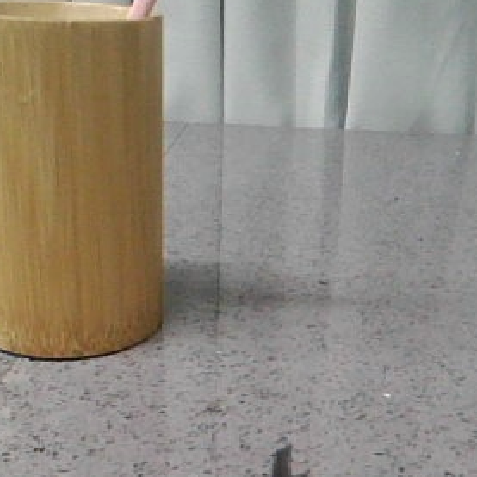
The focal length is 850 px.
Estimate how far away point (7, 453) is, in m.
0.28
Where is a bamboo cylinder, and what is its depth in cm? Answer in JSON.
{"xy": [57, 176], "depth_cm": 31.3}
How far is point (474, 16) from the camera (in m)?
0.69
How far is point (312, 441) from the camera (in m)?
0.29
